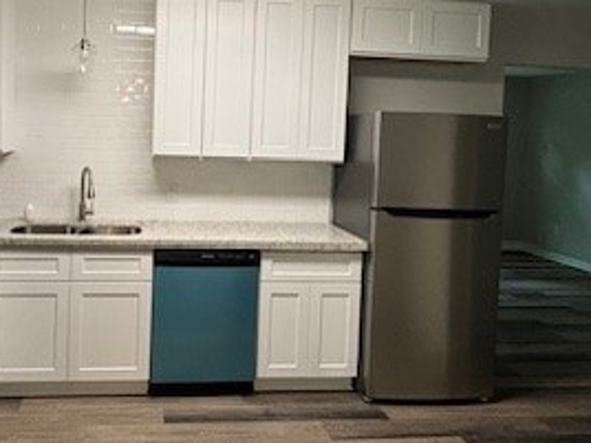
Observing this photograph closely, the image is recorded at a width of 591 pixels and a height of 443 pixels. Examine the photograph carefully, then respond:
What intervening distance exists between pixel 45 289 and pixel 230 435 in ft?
4.12

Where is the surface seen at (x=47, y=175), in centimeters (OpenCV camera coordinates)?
(-164, -31, 371)

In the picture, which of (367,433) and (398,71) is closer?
(367,433)

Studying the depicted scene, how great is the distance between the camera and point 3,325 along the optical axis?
317 centimetres

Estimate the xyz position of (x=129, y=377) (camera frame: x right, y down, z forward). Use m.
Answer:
(-0.97, 0.88, 3.41)

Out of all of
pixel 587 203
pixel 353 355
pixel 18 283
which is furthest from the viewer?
pixel 587 203

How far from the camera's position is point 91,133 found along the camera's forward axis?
12.3 ft

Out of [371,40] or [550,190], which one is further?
[550,190]

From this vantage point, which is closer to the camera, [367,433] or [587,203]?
[367,433]

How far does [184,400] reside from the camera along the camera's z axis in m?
3.50

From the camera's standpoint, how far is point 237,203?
13.3 ft

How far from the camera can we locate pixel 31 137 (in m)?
3.66

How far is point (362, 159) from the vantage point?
371cm

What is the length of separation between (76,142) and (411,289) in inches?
89.2

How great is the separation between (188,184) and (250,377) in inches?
50.7

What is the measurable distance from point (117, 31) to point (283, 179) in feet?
4.87

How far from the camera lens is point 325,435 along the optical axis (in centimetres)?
328

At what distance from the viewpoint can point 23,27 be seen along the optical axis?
3.52 m

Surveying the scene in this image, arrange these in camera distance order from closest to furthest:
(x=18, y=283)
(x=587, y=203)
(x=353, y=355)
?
(x=18, y=283), (x=353, y=355), (x=587, y=203)

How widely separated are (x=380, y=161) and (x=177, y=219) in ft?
4.57

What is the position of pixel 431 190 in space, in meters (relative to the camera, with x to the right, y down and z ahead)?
(0.73, -0.20, 3.57)

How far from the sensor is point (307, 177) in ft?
13.6

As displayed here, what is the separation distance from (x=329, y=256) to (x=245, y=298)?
55cm
